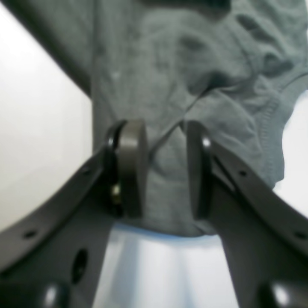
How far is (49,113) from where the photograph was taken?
0.132 meters

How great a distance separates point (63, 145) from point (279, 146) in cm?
17.9

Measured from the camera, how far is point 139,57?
0.486ft

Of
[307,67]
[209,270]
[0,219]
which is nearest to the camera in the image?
[0,219]

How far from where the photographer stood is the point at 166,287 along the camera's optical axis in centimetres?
14.0

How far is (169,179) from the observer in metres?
0.148

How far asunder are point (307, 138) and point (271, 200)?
0.213 metres

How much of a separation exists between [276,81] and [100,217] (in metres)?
0.224

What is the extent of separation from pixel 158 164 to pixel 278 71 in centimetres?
17.6

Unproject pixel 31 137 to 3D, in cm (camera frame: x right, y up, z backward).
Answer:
(-6.4, 0.9, -12.5)

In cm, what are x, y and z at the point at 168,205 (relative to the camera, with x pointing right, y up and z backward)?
(0.9, -3.2, -14.6)

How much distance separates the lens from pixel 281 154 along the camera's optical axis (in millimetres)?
205

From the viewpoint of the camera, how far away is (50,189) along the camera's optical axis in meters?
0.122

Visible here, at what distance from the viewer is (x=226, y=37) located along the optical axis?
0.189 meters

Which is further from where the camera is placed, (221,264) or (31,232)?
(221,264)

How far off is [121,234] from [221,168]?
79 mm

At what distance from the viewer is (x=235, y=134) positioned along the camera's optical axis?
18.2 centimetres

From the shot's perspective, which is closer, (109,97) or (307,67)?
(109,97)

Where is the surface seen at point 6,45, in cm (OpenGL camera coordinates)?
(-8.0, 5.9, -13.0)

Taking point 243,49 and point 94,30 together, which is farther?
point 243,49

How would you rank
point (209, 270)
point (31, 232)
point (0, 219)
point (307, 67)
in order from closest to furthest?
point (31, 232)
point (0, 219)
point (209, 270)
point (307, 67)

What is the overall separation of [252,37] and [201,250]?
0.186m

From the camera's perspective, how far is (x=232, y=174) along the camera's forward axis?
0.251 feet
